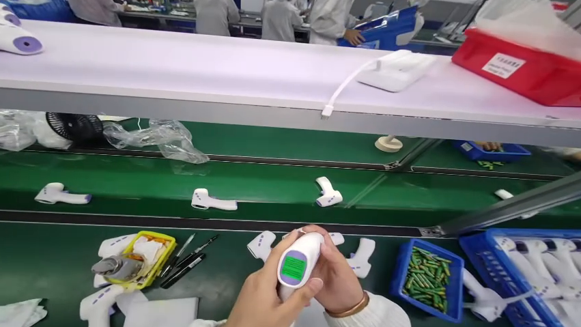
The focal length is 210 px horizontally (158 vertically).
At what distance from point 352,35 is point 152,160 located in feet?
5.758

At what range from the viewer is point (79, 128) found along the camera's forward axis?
0.715 metres

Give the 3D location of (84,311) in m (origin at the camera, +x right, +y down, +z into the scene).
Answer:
(-0.430, 0.412, 0.367)

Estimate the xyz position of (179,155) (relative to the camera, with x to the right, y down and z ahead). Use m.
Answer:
(-0.414, -0.036, 0.758)

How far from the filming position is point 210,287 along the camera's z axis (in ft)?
1.512

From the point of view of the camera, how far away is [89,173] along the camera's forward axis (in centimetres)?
75.7

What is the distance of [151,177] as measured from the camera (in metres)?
0.786

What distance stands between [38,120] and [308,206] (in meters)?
1.037

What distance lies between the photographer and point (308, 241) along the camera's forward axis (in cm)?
25.0

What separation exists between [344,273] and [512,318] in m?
0.650

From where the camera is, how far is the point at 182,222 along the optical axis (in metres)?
0.594

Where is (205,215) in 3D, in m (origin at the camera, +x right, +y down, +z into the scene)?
(-0.266, 0.215, 0.623)

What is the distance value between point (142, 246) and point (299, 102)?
21.64 inches

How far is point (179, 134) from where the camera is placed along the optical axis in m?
0.833

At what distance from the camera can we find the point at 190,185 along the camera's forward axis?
76.9cm

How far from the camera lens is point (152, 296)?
43.3 centimetres
